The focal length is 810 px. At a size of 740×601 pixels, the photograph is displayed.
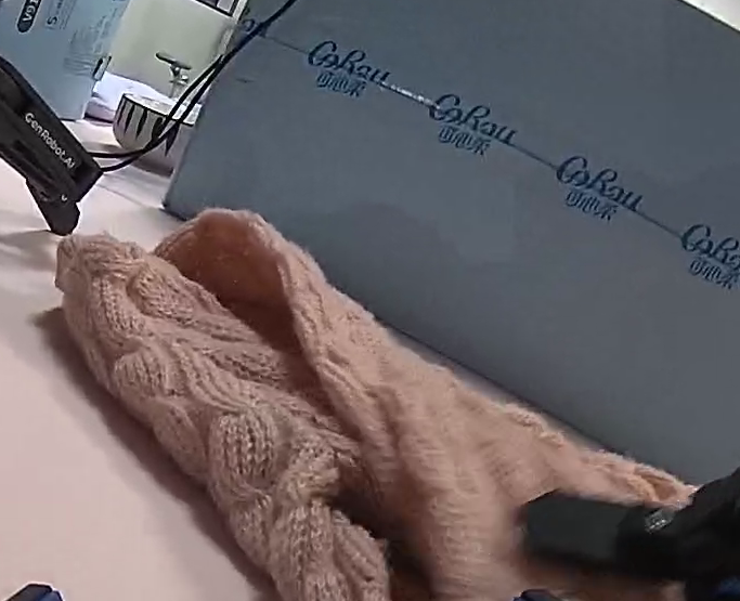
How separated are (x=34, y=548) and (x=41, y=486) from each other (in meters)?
0.028

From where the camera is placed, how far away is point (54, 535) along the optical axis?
7.05 inches

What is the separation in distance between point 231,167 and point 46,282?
0.230m

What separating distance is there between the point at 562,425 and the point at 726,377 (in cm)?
11.3

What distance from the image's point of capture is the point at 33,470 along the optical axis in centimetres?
20.1

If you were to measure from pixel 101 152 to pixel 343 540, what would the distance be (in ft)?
1.870

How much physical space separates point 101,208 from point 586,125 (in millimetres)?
310

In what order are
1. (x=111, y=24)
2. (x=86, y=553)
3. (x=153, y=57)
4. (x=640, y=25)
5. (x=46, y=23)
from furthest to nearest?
(x=153, y=57) → (x=111, y=24) → (x=46, y=23) → (x=640, y=25) → (x=86, y=553)

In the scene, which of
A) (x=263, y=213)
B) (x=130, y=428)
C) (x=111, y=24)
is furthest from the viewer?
(x=111, y=24)

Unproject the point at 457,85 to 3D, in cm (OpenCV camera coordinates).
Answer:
(5.7, -13.7, 50.2)

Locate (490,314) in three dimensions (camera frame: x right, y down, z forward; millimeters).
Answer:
(77, 8, 517)

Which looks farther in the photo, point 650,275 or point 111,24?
point 111,24

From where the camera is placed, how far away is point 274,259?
278 millimetres

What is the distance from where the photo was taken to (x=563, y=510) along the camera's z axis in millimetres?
188

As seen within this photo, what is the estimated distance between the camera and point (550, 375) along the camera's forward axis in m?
0.513

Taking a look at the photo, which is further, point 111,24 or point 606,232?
point 111,24

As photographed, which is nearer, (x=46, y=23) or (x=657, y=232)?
(x=657, y=232)

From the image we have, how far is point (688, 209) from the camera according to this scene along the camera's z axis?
18.85 inches

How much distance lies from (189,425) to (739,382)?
388mm

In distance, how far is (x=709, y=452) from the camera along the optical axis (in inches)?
19.44

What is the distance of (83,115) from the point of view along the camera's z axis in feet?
2.686

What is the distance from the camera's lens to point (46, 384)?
24.9 cm

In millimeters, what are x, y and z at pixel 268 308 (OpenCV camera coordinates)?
(-35, 2, 282)
